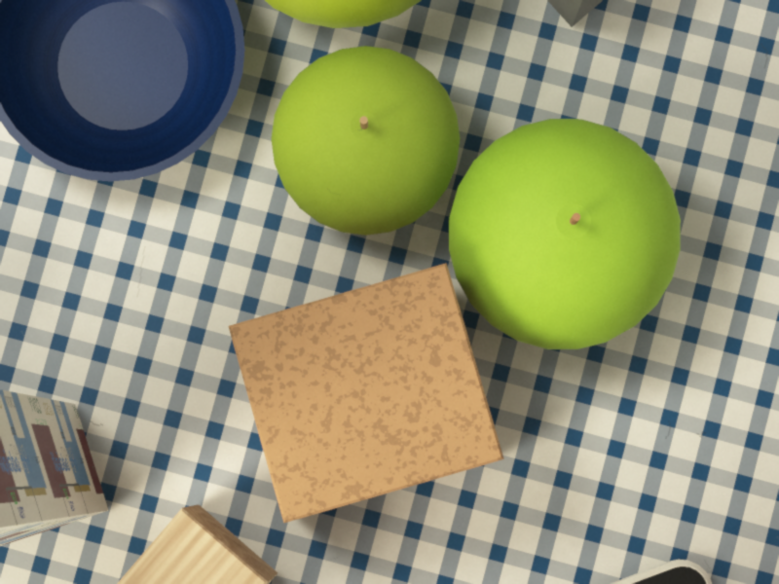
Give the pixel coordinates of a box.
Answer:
(365, 392)

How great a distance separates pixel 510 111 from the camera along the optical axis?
683 mm

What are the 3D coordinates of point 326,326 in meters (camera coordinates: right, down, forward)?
(-0.020, 0.011, 0.609)

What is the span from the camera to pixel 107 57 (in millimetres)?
681

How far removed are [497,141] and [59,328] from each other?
0.167m

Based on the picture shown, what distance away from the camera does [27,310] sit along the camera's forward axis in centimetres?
67.7

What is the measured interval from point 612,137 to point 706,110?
0.071 metres

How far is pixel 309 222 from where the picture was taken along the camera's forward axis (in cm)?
68.0

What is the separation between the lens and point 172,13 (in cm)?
68.1

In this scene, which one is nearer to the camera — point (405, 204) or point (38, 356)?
point (405, 204)

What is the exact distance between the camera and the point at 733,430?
673mm

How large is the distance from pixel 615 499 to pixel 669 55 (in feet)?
0.515

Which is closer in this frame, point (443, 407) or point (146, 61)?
point (443, 407)

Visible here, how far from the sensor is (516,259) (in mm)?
612

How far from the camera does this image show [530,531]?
2.198ft

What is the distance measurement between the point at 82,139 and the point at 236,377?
0.098 m

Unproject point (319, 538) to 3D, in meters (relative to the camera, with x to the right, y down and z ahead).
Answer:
(-0.024, 0.085, 0.670)
